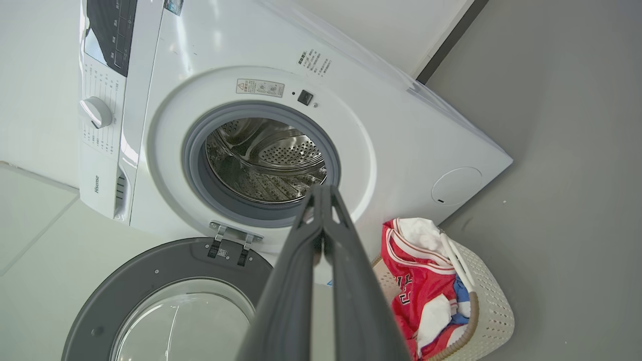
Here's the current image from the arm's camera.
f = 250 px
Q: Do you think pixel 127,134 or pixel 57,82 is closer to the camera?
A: pixel 127,134
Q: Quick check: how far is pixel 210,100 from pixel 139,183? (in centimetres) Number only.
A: 26.3
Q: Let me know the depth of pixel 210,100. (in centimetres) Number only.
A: 44.2
